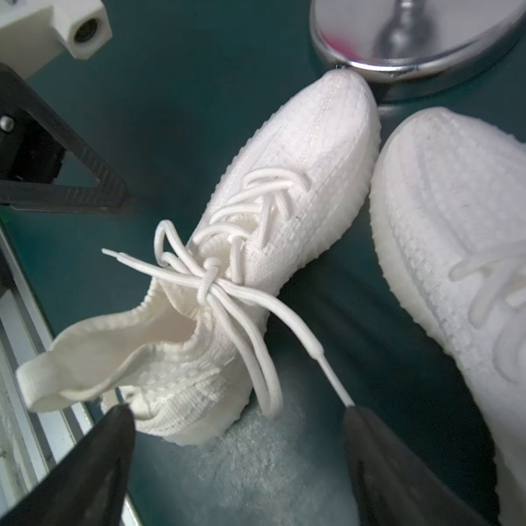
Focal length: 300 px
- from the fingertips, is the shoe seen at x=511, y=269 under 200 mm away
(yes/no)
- Yes
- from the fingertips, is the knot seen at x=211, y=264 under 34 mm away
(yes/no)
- No
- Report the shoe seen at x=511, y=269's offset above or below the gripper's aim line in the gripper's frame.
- 31 mm up
